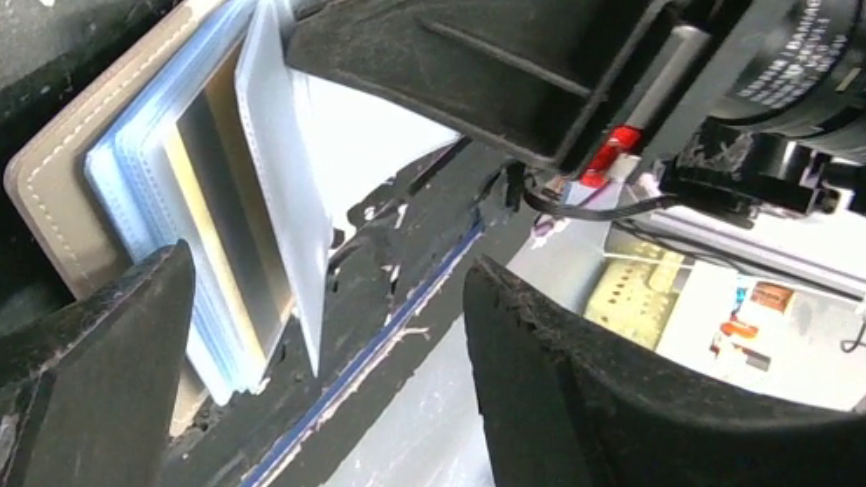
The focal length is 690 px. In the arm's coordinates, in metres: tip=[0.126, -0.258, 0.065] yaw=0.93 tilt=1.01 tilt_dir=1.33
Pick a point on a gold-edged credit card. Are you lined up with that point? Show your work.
Gold-edged credit card: at (212, 224)
Spot straight below the gripper: (223, 222)
Offset right in the picture ≈ -0.003 m
Offset up in the picture ≈ 0.001 m
Picture right, in the arm's axes = (cos(yaw), sin(yaw)) = (cos(0.93), sin(0.93)) = (0.598, 0.802)
Picture up, in the arm's axes = (-sin(yaw), cos(yaw)) = (-0.802, 0.598)
Move = offset right · picture right + offset up · picture up = -0.003 · (0.598, 0.802) + 0.001 · (-0.802, 0.598) = (-0.003, -0.002) m
Target = tip + move = (0.126, -0.258) + (-0.003, -0.002) = (0.123, -0.260) m
Distance to move = √((-0.003)² + (-0.002)²) = 0.004 m
Lined up (within 0.02 m)? 0.004 < 0.02, so yes
